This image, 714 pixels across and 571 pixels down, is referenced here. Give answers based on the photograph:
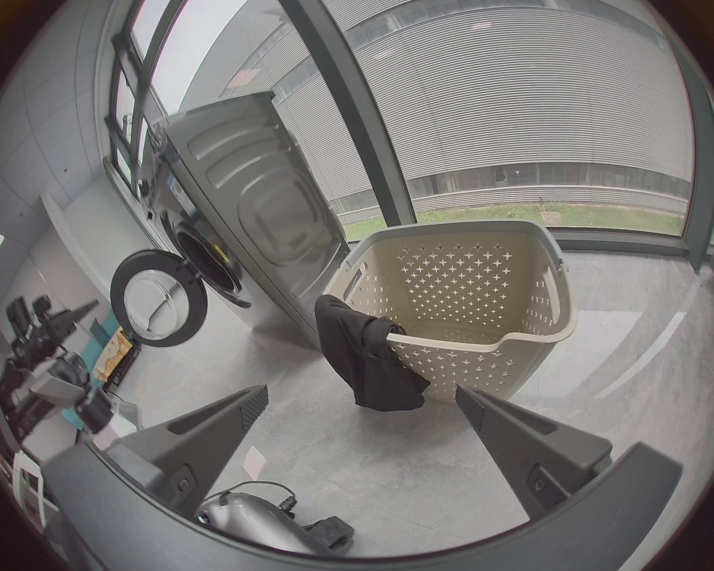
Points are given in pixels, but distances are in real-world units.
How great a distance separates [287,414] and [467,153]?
1099 mm

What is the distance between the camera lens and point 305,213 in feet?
1.977

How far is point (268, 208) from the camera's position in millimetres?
494

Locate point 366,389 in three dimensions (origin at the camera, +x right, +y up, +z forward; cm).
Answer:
(1.6, -18.4, 32.9)

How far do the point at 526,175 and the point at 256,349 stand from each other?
4.433 feet

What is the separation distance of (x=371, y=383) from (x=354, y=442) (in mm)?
284

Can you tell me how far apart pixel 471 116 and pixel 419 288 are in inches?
23.95

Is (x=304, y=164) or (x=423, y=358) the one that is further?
(x=304, y=164)

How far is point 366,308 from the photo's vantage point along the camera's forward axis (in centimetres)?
47.1

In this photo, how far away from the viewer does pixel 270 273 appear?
511 mm

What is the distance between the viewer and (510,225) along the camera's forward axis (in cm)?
30.3

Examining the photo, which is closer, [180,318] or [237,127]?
[237,127]

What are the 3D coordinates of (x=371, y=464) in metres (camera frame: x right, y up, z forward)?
(0.035, -0.438, 0.388)

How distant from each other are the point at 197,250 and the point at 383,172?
30.88 inches

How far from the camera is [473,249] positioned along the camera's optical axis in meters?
0.378

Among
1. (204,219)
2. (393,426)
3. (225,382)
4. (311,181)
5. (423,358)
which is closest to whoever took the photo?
(423,358)

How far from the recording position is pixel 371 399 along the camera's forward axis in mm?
338

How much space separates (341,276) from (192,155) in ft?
1.432

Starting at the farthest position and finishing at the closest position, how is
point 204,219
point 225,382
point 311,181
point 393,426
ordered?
point 225,382 > point 311,181 > point 393,426 > point 204,219

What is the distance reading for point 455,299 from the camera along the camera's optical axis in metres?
0.496

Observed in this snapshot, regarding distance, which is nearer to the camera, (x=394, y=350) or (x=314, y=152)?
(x=394, y=350)

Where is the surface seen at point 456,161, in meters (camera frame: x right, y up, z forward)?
(0.366, 0.458, 0.622)

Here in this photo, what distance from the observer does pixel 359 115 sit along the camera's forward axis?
1.729ft
